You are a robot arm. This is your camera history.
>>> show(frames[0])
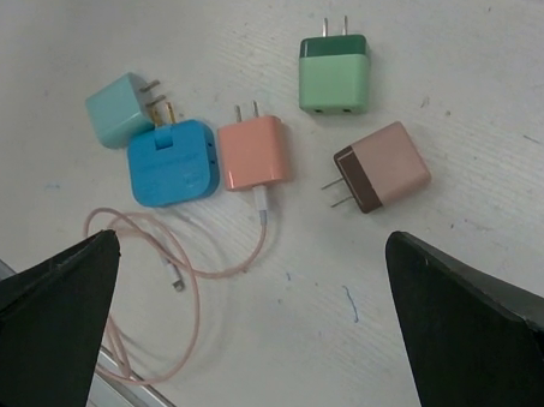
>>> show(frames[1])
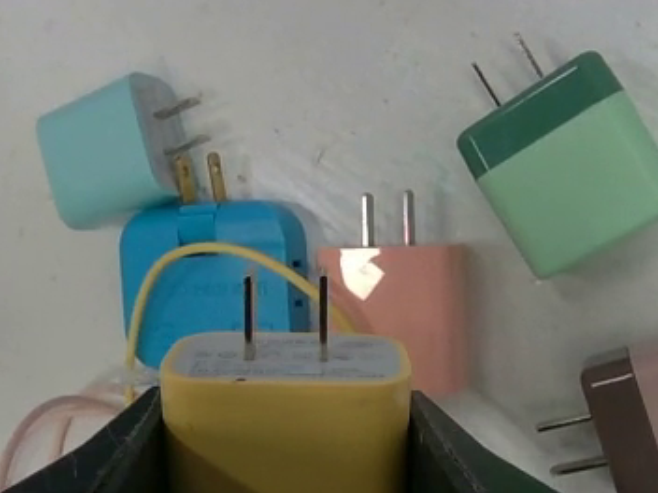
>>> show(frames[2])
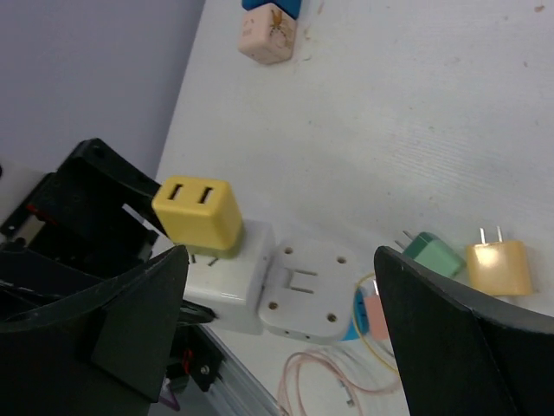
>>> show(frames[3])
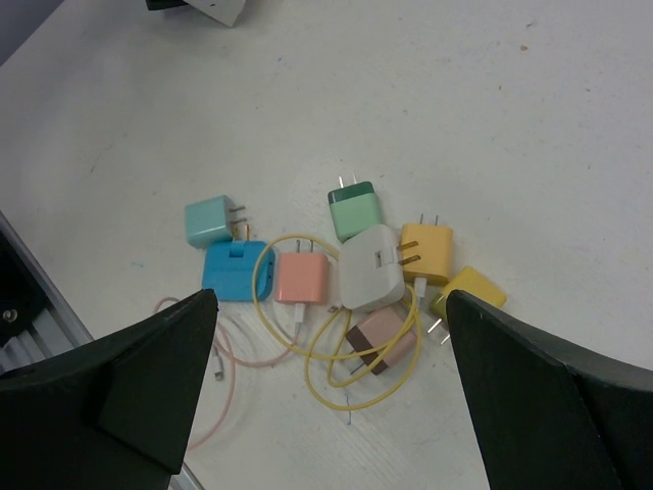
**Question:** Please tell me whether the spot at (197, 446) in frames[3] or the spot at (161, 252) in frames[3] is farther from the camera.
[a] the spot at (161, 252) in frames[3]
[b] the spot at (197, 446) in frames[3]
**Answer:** [a]

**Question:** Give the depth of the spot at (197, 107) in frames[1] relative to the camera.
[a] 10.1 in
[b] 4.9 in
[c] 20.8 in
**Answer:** [a]

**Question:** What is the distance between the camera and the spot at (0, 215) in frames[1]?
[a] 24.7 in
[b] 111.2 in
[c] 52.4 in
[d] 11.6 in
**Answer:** [d]

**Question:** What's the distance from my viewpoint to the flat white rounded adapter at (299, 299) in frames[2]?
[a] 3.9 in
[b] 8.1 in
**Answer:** [b]

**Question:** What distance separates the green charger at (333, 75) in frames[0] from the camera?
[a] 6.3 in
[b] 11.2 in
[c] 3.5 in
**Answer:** [b]

